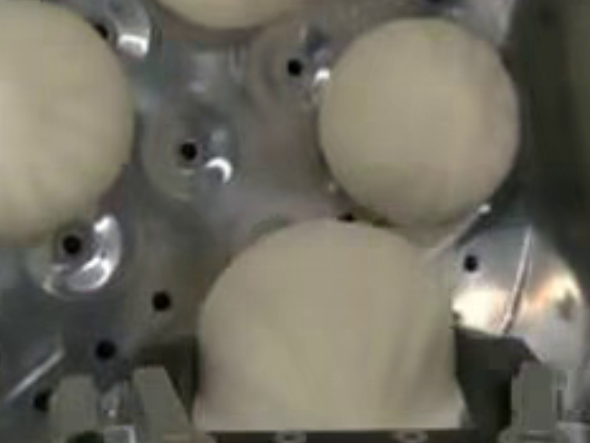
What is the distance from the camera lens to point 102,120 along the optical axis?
0.780 feet

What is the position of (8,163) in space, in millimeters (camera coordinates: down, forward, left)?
(-16, 225, 78)

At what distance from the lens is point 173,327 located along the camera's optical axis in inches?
11.48

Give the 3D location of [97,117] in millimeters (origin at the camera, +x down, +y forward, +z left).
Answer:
(-30, 236, 56)

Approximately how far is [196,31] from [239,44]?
16 millimetres

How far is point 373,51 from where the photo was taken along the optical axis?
0.278 meters

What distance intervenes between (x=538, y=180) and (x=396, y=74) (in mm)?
73

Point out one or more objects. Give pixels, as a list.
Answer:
- held baozi (330, 327)

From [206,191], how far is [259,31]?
0.062 m

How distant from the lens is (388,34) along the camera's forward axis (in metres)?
0.282

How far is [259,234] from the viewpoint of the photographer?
301 mm

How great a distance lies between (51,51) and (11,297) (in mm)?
88

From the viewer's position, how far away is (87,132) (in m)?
0.234

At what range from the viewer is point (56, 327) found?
27.9 cm

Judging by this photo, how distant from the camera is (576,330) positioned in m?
0.282
